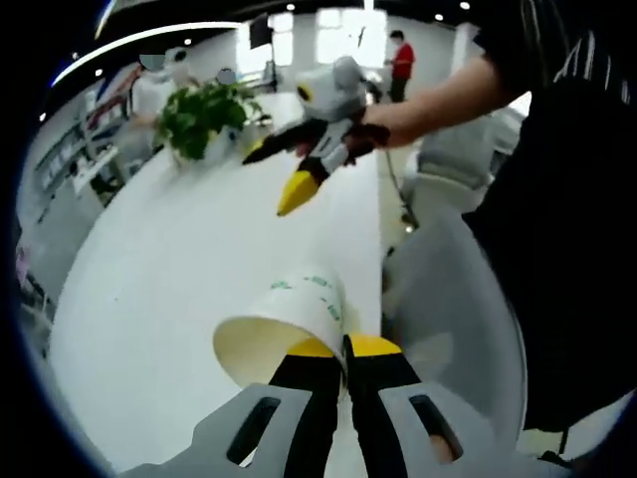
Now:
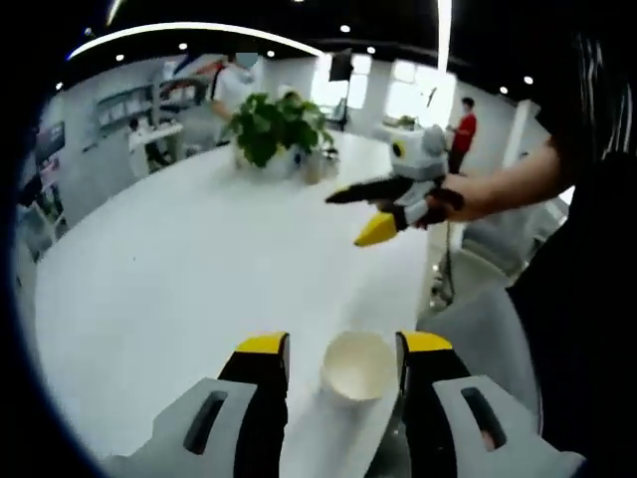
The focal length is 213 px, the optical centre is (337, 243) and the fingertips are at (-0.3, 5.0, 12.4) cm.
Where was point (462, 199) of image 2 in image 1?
[387, 130]
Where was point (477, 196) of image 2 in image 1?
[403, 122]
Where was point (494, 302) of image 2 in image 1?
[450, 232]
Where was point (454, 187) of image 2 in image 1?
[375, 119]
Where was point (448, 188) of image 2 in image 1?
[369, 122]
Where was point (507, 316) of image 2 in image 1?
[466, 246]
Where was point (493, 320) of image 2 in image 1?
[453, 249]
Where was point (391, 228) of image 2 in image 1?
[311, 185]
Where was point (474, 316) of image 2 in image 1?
[435, 244]
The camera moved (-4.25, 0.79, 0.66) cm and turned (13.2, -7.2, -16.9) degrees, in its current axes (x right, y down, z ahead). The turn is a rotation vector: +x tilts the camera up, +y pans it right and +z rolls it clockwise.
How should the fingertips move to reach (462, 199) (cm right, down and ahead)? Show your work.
Same point in image 1: (387, 130)
Lens distortion: too large to triangulate
Depth ≈ 24.6 cm
Right of the camera ≈ 16.8 cm
Down from the camera ≈ -5.8 cm
Offset = (right, down, depth) - fingertips = (16.8, -5.8, 24.6) - (-0.3, 5.0, 12.4) = (17.1, -10.8, 12.2) cm
If I closed now, would that point be between the fingertips? no
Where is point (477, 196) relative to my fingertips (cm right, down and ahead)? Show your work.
Same point in image 1: (403, 122)
Lens distortion: too large to triangulate
Depth ≈ 25.1 cm
Right of the camera ≈ 20.0 cm
Down from the camera ≈ -6.6 cm
Offset = (right, down, depth) - fingertips = (20.0, -6.6, 25.1) - (-0.3, 5.0, 12.4) = (20.3, -11.6, 12.7) cm
If I closed now, would that point be between the fingertips? no
